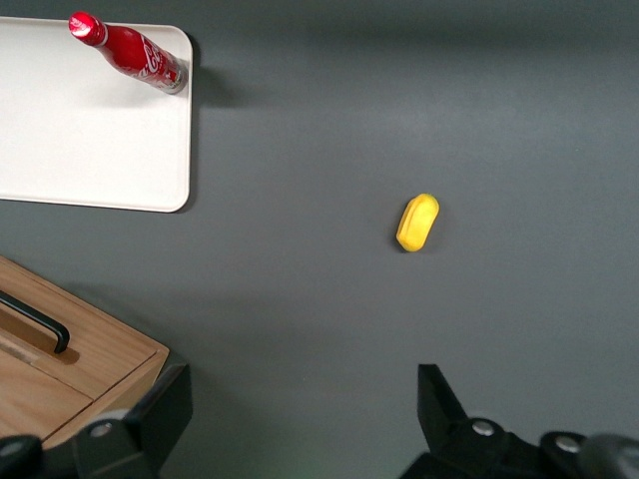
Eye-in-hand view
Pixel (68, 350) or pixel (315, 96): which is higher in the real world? Pixel (68, 350)
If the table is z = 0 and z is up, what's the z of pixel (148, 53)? 4.1in
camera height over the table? 22.7in
